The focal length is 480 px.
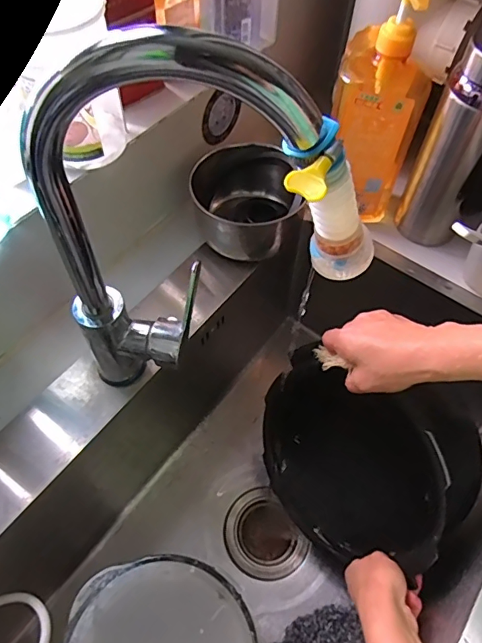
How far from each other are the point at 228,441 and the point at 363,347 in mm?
332

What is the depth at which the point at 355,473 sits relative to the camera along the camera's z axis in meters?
0.601

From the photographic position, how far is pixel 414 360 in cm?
39.7

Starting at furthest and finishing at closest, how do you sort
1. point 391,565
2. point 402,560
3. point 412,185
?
point 412,185 → point 402,560 → point 391,565

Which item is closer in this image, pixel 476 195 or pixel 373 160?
pixel 373 160

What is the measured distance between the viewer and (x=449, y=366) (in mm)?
375

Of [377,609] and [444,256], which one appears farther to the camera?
[444,256]

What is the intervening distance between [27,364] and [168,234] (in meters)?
0.222

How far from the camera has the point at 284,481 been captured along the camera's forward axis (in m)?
0.607

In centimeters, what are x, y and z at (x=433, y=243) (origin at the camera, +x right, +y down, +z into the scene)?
(24.1, -9.7, 59.9)

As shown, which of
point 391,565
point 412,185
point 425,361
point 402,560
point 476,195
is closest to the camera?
point 425,361

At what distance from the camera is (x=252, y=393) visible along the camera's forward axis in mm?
734

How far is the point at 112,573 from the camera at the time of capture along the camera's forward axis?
1.235ft

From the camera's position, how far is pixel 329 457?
0.605m

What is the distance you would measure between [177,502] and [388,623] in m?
0.319

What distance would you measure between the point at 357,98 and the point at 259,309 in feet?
1.129

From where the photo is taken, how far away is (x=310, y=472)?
608 mm

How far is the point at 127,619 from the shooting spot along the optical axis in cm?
41.5

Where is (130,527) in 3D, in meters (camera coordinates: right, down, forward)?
(-0.141, 0.262, 0.610)

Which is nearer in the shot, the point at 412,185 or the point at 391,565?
the point at 391,565

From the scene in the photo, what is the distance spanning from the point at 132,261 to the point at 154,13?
0.254 m

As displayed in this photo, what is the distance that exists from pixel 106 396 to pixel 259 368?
1.011ft

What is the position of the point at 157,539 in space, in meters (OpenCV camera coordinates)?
(-0.106, 0.276, 0.608)
